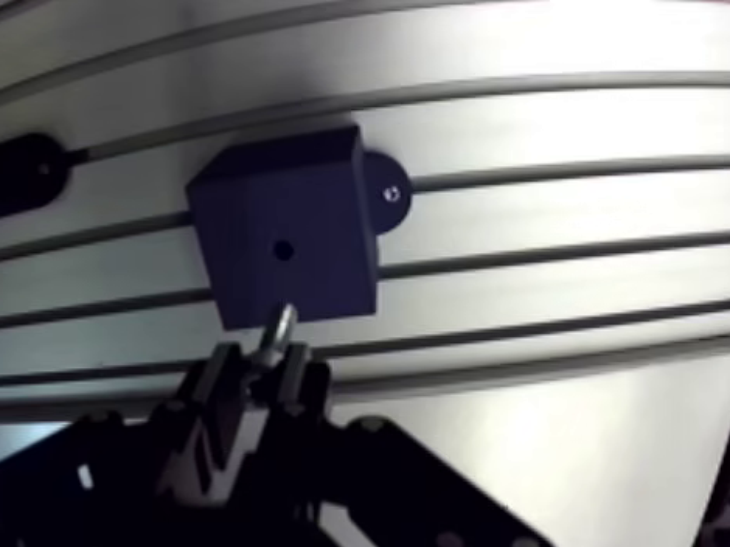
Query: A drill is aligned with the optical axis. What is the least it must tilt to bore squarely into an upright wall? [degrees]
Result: 64 degrees.
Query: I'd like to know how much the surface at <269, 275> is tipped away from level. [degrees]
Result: 1 degree.
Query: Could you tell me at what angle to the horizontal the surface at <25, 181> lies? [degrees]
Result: 8 degrees.
